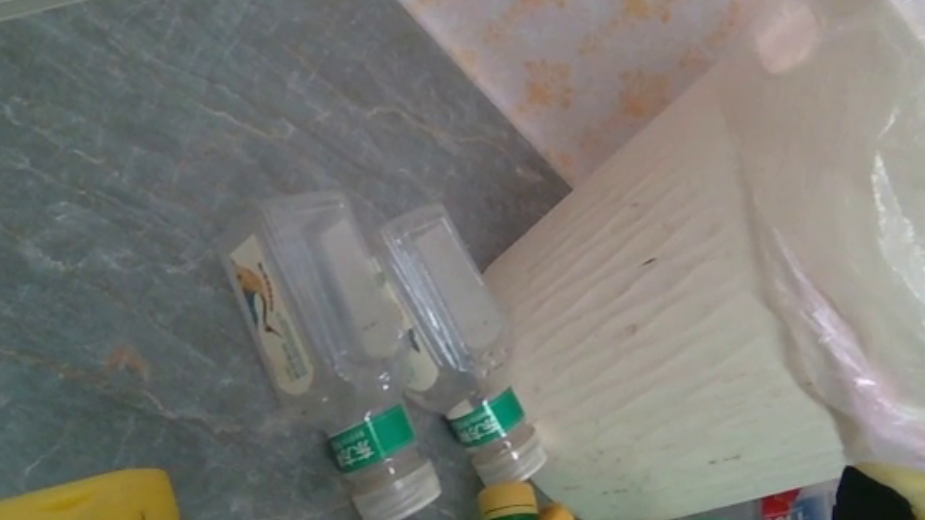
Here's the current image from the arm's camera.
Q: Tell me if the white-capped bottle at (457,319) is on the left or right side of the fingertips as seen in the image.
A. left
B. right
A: A
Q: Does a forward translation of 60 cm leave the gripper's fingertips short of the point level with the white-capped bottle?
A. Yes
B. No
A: B
